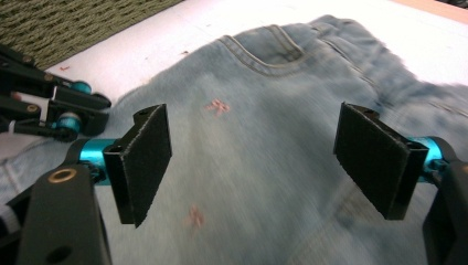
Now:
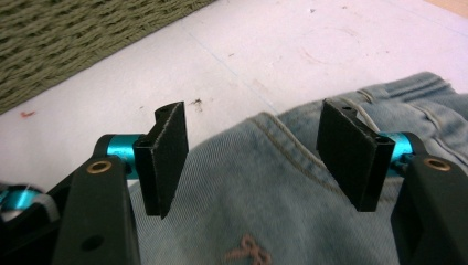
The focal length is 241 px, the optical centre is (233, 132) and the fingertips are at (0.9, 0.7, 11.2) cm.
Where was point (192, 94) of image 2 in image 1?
[181, 48]
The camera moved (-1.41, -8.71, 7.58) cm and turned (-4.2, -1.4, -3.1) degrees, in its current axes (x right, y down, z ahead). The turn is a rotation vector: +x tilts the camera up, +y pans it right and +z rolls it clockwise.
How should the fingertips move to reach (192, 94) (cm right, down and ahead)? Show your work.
Match in image 1: (181, 48)
Lens distortion: small
Corrected for the turn = (181, 48) rotated by (4.2, 1.4, 3.1) degrees = (191, 25)
Parallax in y = 25 - 94 = -69 px
Pixels from centre = 25 - 132 = -107 px
Depth = (focal length × move down - pixels from centre × move ahead) / parallax = (241 × (-8.71) - (-107) × 7.58) / (-69) = (-2099.11 - (-811.06)) / (-69) = -1288.05 / (-69) = 18.7 cm
Right of the camera = (x - centre x) × depth / focal length = (192 - 233) × 18.7 / 241 = -3.2 cm
Down from the camera = (y - centre y) × depth / focal length = (94 - 132) × 18.7 / 241 = -2.9 cm
Offset = (right, down, depth) - fingertips = (-3.2, -2.9, 18.7) - (0.9, 0.7, 11.2) = (-4.1, -3.6, 7.5) cm
If I closed now, would that point be between the fingertips? no
